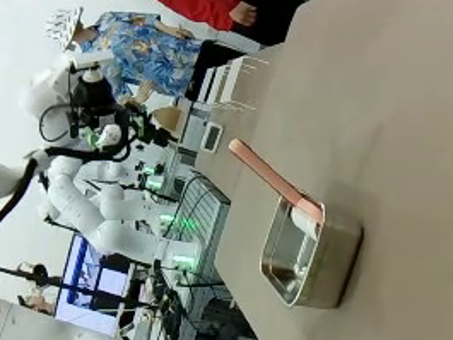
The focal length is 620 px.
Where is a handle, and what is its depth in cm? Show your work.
Pixel: (238, 147)
Endpoints: (231, 141), (322, 221)
Apparent size = √((322 - 231)² + (221 - 141)²) = 121 px
Physical size ≈ 14.6 cm
Distance = focal length · physical size / apparent size = 620 · 14.6 / 121 = 74.8 cm
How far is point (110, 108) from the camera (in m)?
1.111
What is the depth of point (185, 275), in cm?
223.8
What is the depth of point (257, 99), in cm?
225.9
